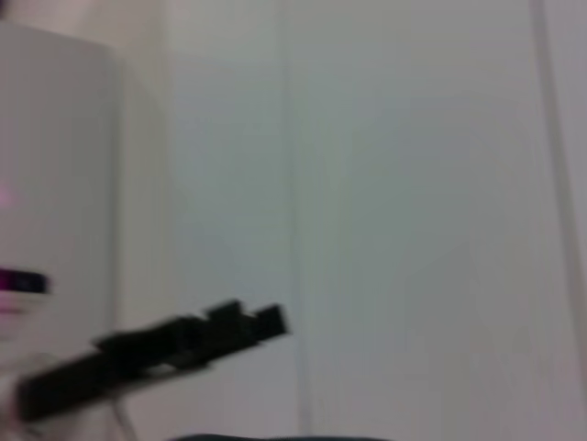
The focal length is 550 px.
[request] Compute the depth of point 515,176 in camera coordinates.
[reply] Roughly 49.7 cm
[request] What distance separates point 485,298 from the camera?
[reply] Roughly 51.8 cm
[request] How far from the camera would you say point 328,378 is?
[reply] Roughly 69.3 cm
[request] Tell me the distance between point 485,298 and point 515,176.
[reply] Roughly 11.4 cm
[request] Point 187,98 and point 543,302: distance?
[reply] Roughly 72.6 cm
